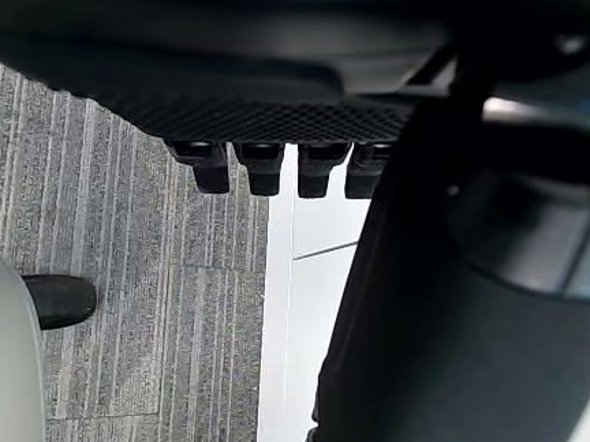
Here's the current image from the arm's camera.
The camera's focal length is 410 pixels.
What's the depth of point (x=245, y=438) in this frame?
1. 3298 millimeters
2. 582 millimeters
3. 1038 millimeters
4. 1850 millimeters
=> 2
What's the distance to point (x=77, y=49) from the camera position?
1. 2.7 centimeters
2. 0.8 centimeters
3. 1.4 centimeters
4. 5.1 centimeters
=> 4
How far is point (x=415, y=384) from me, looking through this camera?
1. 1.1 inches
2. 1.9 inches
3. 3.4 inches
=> 2
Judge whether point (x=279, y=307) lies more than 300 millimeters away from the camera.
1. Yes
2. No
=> 1
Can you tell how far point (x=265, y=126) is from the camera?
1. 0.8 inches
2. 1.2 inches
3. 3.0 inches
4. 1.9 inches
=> 3
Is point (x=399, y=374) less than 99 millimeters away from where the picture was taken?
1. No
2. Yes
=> 2
